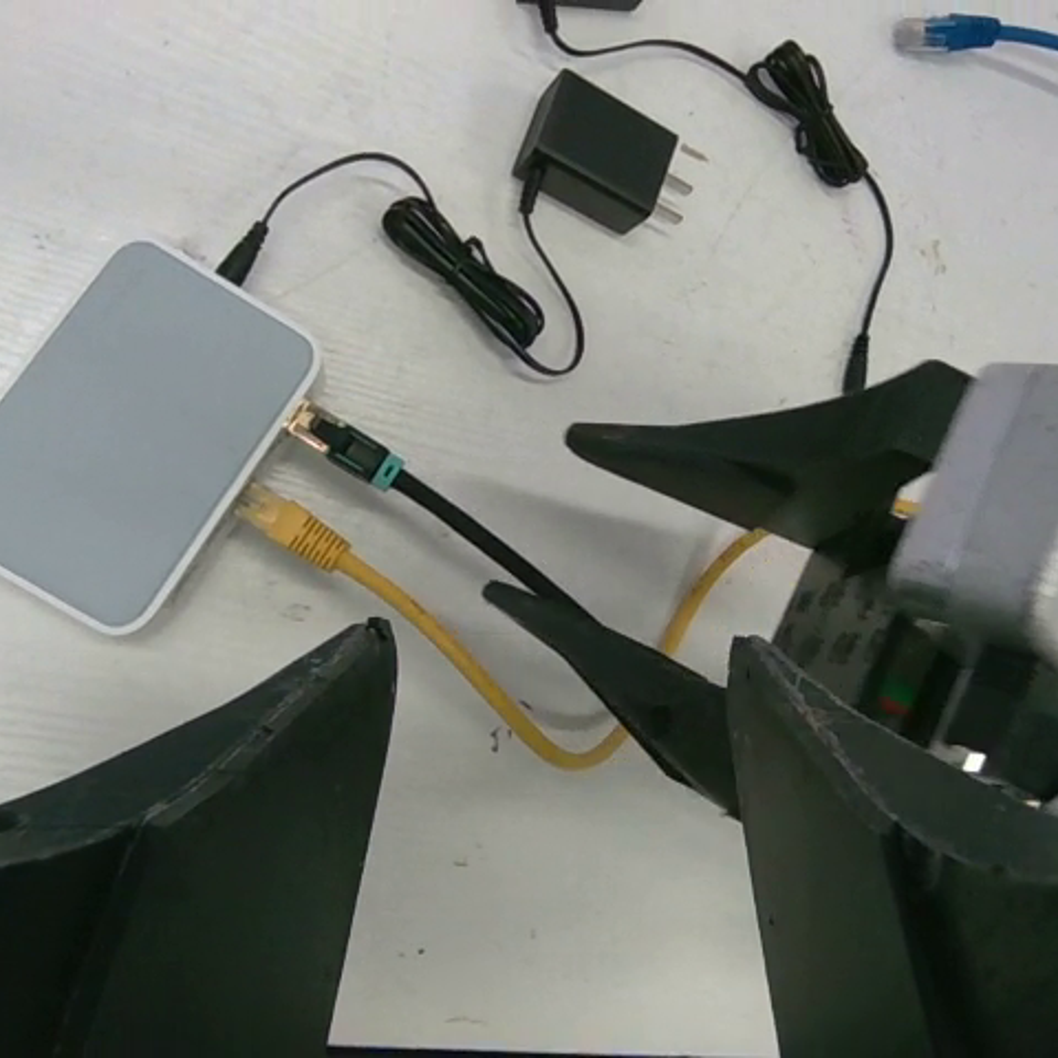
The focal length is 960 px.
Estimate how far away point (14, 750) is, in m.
0.281
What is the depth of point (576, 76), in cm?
32.9
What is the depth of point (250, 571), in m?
0.308
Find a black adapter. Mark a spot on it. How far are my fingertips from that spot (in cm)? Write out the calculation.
Where the fingertips would meet: at (557, 649), depth ≈ 14.9 cm
Black adapter: at (598, 148), depth ≈ 33.2 cm
Ahead = object depth - fingertip depth = 33.2 - 14.9 = 18.3 cm
Right of the fingertips ≈ 0.8 cm
Down from the fingertips ≈ -15.4 cm
Straight-line distance = √(ahead² + right² + down²) = √(18.3² + 0.8² + (-15.4)²) = 23.9 cm
